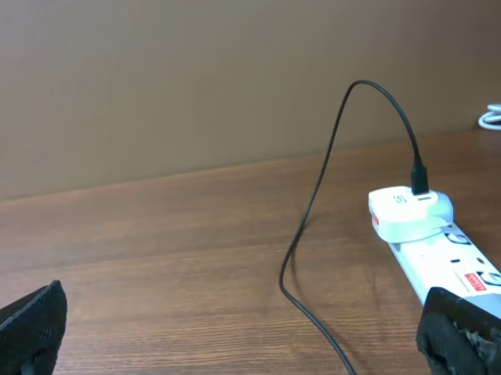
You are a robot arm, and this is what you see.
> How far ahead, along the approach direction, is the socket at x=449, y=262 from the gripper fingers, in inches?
7.0 inches from the fingertips.
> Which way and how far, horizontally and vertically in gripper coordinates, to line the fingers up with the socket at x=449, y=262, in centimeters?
Shift 17.0 centimeters right and 12.8 centimeters down.
